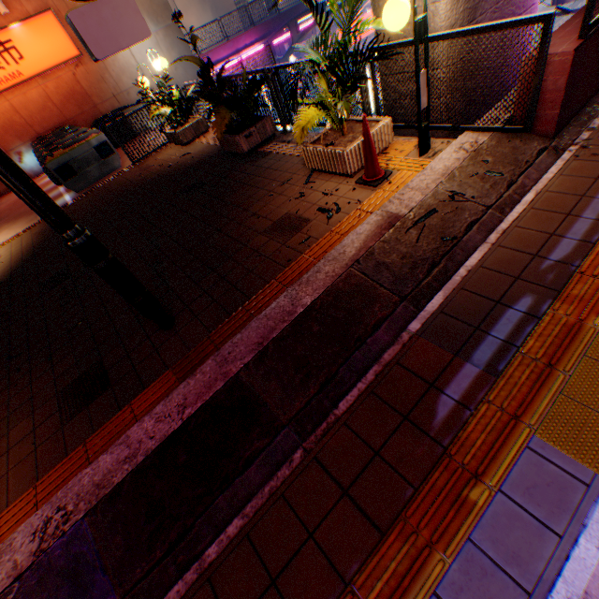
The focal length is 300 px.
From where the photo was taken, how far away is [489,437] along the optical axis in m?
2.05

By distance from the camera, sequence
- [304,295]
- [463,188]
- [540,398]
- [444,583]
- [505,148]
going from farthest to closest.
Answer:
[505,148] > [463,188] > [304,295] > [540,398] > [444,583]

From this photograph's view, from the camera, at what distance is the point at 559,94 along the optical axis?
3514 millimetres

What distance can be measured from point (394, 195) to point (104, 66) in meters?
18.1

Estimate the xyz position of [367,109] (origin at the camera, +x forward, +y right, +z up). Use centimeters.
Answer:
(506, 115, 320)

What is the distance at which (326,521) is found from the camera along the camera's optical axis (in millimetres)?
2041

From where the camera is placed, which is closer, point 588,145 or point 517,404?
point 517,404

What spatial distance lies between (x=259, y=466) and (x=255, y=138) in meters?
6.65

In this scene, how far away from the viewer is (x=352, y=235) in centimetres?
362

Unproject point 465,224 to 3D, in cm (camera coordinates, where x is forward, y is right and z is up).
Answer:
(335, 186, 84)

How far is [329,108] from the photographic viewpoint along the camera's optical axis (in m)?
4.88

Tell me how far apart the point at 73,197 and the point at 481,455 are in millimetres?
12199

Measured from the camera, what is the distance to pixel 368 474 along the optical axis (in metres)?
2.14

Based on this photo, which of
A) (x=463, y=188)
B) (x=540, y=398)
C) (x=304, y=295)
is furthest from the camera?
(x=463, y=188)

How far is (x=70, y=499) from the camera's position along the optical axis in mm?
2506

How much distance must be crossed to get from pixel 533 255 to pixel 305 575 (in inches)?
128

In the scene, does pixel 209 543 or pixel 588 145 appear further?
pixel 588 145

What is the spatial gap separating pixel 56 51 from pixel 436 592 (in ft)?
67.9

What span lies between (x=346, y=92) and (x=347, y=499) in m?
5.04

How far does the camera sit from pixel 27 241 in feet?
26.6

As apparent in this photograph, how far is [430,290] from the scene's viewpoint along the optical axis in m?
3.00

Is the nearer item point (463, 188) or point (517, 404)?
point (517, 404)

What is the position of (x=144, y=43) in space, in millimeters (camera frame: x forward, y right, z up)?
(15172, -7847, 12967)
